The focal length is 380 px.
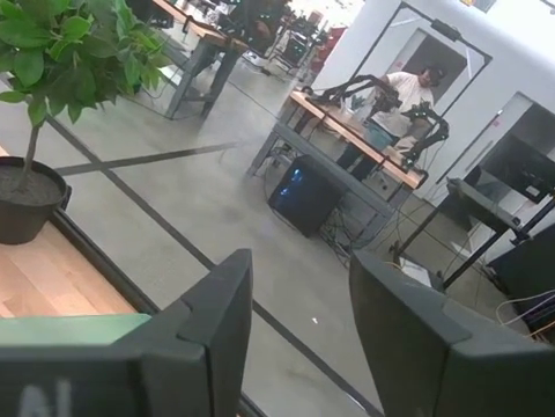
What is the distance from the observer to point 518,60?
4.287 m

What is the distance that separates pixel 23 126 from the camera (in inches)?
93.59

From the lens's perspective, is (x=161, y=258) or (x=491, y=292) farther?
(x=491, y=292)

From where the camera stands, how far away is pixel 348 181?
3.232 meters

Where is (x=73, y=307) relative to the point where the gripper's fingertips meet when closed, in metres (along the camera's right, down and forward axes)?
(-0.313, 0.129, 0.447)

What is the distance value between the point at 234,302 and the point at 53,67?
1.418ft

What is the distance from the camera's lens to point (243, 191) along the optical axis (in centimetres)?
335.5

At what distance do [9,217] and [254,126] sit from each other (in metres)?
4.327

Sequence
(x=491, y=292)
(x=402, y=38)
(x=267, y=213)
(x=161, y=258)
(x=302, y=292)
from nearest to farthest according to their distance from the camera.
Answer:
(x=161, y=258) < (x=302, y=292) < (x=267, y=213) < (x=402, y=38) < (x=491, y=292)

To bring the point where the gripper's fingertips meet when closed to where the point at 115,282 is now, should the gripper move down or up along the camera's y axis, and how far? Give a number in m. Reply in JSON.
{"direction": "down", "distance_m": 0.104}

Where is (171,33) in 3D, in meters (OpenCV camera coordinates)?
(-1.052, -1.741, 3.737)

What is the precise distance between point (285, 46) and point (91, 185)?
3.213m

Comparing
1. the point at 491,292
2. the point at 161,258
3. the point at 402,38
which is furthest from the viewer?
the point at 491,292

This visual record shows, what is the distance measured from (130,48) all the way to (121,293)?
1.266ft

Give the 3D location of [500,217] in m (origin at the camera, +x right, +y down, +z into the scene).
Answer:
(1.879, 0.073, 3.221)

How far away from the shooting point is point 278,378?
190.2 centimetres

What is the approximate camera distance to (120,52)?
42.8 centimetres

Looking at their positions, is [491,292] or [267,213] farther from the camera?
[491,292]

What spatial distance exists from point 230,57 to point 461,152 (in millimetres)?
2979

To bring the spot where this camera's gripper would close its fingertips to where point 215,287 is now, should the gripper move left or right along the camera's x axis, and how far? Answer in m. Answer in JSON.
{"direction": "left", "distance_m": 0.021}

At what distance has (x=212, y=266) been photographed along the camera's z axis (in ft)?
7.553

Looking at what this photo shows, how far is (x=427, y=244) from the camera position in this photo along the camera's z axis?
434.7cm

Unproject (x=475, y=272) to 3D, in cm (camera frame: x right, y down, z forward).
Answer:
(255.0, 82.5, 490.3)

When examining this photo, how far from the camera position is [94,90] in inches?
17.35

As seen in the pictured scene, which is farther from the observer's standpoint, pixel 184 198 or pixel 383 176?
pixel 383 176

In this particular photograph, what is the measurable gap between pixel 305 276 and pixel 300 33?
3115 millimetres

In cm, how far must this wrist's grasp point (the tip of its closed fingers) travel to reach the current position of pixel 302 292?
256.6
